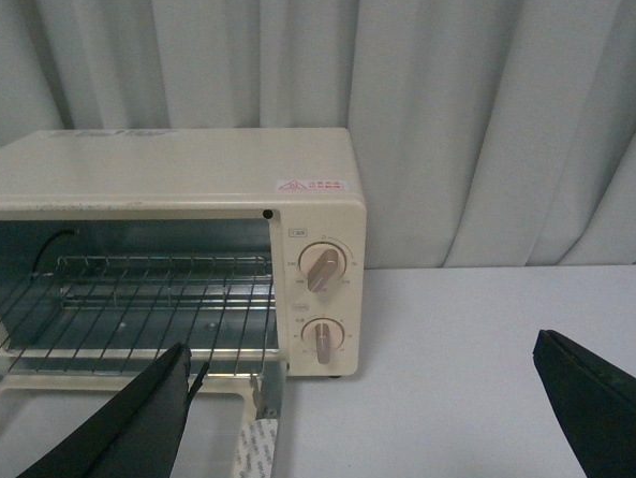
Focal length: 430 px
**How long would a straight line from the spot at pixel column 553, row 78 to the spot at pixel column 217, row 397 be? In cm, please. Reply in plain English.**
Approximately 45.9 cm.

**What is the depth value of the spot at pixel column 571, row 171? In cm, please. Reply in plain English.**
51.4 cm or so.

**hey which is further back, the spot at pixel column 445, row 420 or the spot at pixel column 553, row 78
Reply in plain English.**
The spot at pixel column 553, row 78 is further.

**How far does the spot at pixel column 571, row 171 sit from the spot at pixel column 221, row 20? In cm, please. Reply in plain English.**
I'd say 42.9 cm.

